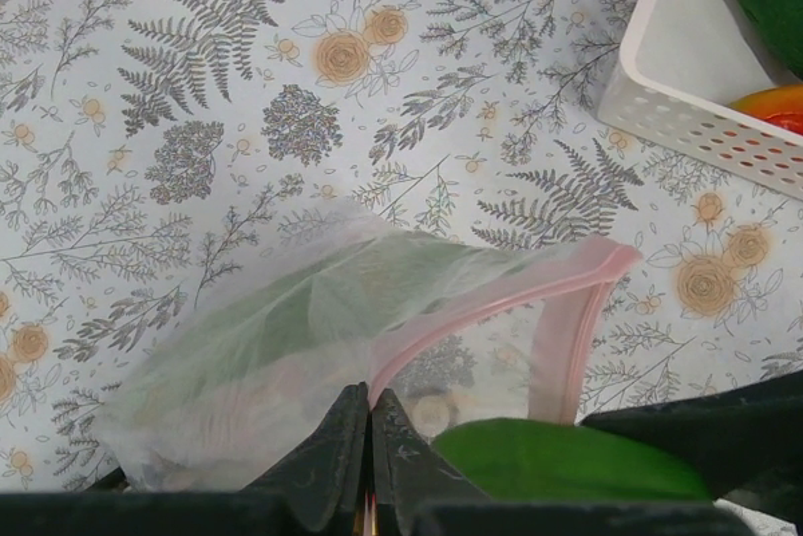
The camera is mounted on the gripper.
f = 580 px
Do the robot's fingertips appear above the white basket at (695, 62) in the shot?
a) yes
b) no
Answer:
b) no
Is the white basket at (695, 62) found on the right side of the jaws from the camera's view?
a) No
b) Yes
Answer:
b) Yes
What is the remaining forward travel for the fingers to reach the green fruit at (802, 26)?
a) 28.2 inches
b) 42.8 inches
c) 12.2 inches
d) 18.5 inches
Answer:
c) 12.2 inches
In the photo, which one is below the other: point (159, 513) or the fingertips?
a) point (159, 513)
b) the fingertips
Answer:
a) point (159, 513)
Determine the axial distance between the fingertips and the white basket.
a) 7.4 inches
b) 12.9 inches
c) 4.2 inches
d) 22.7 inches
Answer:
b) 12.9 inches
